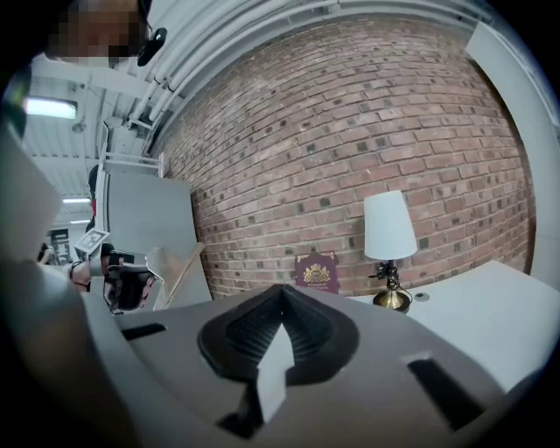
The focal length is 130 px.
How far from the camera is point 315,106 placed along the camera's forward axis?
0.474 m

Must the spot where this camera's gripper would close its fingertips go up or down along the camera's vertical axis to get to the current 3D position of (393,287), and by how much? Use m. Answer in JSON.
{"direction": "down", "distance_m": 0.157}

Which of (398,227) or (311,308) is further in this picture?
(398,227)

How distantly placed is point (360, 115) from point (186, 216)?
1.050m

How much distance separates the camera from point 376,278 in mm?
432

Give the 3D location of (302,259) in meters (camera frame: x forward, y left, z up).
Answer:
(0.504, -0.084, -0.151)

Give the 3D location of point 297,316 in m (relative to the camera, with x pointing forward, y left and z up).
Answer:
(0.081, -0.012, -0.067)

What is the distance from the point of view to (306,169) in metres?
0.522

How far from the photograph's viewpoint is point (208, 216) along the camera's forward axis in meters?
0.802

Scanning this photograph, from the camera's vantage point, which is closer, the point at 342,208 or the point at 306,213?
the point at 342,208

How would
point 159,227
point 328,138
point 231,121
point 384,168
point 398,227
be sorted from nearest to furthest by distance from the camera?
point 398,227
point 384,168
point 328,138
point 159,227
point 231,121

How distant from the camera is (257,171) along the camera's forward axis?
620 mm

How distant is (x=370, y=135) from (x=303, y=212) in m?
0.416

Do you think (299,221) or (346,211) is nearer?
(346,211)

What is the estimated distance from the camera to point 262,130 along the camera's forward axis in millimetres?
592

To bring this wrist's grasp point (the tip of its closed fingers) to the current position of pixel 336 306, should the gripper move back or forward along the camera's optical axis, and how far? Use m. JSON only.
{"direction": "back", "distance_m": 0.036}

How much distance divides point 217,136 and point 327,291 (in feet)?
3.422

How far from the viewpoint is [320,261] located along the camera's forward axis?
0.470m

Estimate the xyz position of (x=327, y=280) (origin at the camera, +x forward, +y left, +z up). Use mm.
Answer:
(434, -167, -212)

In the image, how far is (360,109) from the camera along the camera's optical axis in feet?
1.306

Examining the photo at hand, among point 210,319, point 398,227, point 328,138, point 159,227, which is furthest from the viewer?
point 159,227

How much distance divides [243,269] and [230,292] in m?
0.245

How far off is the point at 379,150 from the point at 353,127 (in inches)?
5.36

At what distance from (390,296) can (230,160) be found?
946mm

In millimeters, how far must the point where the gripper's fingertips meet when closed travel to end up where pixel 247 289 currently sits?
720

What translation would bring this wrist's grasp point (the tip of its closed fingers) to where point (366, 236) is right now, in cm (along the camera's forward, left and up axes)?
(25.1, -26.4, 0.6)

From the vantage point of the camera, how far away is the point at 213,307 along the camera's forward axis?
2.65 inches
